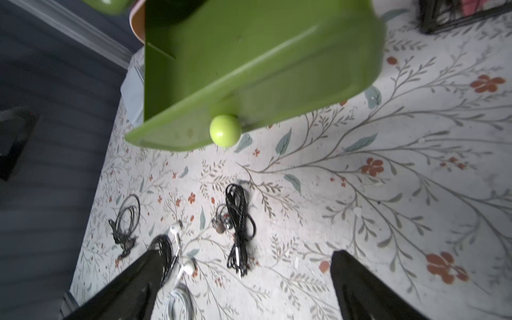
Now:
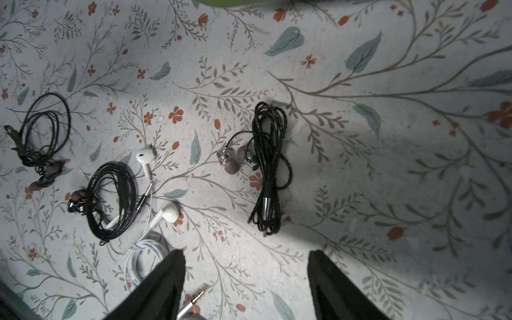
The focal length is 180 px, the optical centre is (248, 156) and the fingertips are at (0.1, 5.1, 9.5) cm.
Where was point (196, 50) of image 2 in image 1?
[200, 156]
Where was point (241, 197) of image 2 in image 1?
[228, 250]
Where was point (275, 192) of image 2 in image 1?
[243, 242]
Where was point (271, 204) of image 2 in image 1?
[241, 252]
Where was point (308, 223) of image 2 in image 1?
[269, 265]
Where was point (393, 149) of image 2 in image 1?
[310, 201]
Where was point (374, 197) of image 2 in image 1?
[305, 239]
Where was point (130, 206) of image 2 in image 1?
[167, 264]
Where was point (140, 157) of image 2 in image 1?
[173, 229]
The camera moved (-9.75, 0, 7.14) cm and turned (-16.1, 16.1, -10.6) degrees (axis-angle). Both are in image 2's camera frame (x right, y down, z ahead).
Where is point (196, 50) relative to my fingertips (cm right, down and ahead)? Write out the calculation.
In image 1: (200, 156)
Lens distortion: small
Without the rotation = (200, 156) rotated by (16.1, -16.1, 10.6) degrees = (142, 84)
Parallax in x = 142 - 196 = -54 px
Pixels from centre = 142 - 248 = -106 px
Depth = (focal length * move right - pixels from centre * move ahead) / parallax = (180 * (-9.75) - (-106) * 7.14) / (-54) = (-1755 - (-756.84)) / (-54) = -998.16 / (-54) = 18.5 cm
Right of the camera ≈ -5.3 cm
Down from the camera ≈ -10.2 cm
Offset = (right, down, depth) - fingertips = (-5.3, -10.2, 18.5) - (0.1, 5.1, 9.5) = (-5.4, -15.3, 9.0) cm
Would the fingertips close on that exact spot? no
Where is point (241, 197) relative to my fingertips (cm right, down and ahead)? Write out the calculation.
In image 1: (228, 250)
Lens distortion: small
Without the rotation = (228, 250) rotated by (16.1, -16.1, 10.6) degrees = (166, 188)
Parallax in x = 166 - 241 = -75 px
Pixels from centre = 166 - 248 = -82 px
Depth = (focal length * move right - pixels from centre * move ahead) / parallax = (180 * (-9.75) - (-82) * 7.14) / (-75) = (-1755 - (-585.48)) / (-75) = -1169.52 / (-75) = 15.6 cm
Right of the camera ≈ -0.6 cm
Down from the camera ≈ 3.3 cm
Offset = (right, down, depth) - fingertips = (-0.6, 3.3, 15.6) - (0.1, 5.1, 9.5) = (-0.7, -1.8, 6.1) cm
Would the fingertips close on that exact spot? no
